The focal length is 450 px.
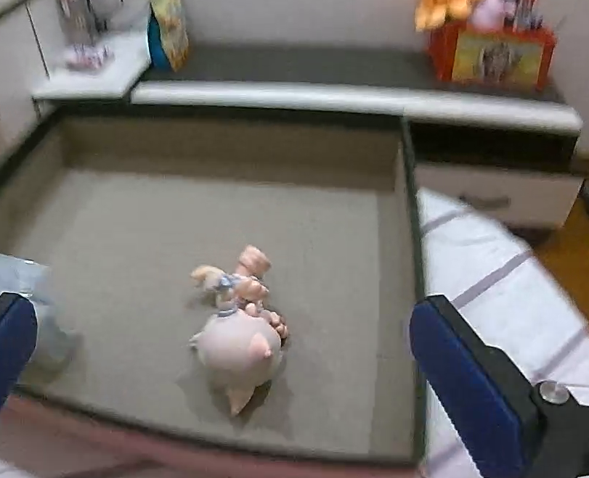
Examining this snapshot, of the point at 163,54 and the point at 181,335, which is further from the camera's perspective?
the point at 163,54

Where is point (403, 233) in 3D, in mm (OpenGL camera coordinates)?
(63, 2, -254)

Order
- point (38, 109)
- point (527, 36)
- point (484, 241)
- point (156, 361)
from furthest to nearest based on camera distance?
point (38, 109)
point (527, 36)
point (484, 241)
point (156, 361)

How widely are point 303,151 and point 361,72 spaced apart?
0.864 m

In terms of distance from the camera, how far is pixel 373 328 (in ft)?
0.779

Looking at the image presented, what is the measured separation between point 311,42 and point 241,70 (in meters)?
0.261

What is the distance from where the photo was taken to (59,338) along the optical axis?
0.706 ft

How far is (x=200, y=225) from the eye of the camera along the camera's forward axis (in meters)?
0.291

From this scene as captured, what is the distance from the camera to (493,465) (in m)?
0.073

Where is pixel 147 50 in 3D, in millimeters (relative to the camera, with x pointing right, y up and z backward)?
(-407, 528, -1128)

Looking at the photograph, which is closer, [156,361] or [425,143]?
[156,361]

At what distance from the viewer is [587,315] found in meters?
1.007

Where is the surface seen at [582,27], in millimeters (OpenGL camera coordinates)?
(924, 588, -1055)

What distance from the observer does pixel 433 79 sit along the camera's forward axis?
1058 millimetres

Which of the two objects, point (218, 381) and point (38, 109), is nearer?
point (218, 381)

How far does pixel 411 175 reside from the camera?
25.1cm

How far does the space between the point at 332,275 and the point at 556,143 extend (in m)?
1.032

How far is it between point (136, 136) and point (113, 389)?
0.648ft

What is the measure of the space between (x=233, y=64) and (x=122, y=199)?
0.937 metres

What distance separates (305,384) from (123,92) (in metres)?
0.971

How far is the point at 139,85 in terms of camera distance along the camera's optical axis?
1053 millimetres

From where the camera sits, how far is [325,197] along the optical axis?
1.013 feet

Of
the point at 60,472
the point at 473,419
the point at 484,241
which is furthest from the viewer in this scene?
the point at 484,241
